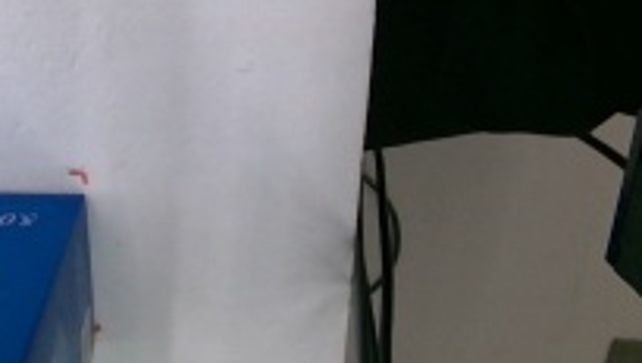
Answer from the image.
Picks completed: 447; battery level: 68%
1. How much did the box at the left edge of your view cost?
Can't tell from the photo.
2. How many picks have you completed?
447 picks
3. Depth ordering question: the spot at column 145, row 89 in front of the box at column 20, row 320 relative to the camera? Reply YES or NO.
NO
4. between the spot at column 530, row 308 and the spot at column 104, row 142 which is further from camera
spot at column 530, row 308
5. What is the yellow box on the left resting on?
The box is blue, on a white surface.
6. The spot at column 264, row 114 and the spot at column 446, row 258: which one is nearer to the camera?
spot at column 264, row 114
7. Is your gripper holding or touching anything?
No gripper fingers are clearly in view, and nothing appears to be held.
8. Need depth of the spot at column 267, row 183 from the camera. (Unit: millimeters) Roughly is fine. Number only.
345
